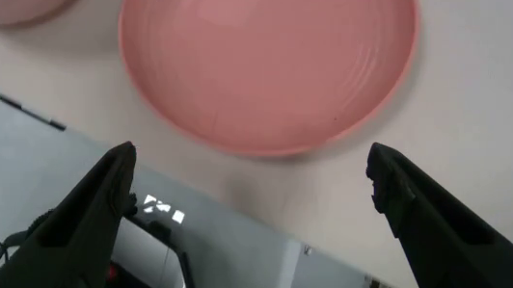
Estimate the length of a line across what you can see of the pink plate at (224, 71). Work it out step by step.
True span ≈ 15.2 cm
Edges: (128, 71), (403, 71)
Apparent span = 403 - 128 = 275 px
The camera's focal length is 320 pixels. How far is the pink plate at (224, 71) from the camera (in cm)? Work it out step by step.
Depth = focal length · true span / apparent span = 320 · 15.2 / 275 = 17.7 cm
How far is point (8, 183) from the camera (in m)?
1.045
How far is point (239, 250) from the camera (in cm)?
89.0
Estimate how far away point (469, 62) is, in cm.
17.5
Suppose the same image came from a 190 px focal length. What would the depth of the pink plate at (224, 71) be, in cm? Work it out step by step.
Depth = focal length · true span / apparent span = 190 · 15.2 / 275 = 10.5 cm
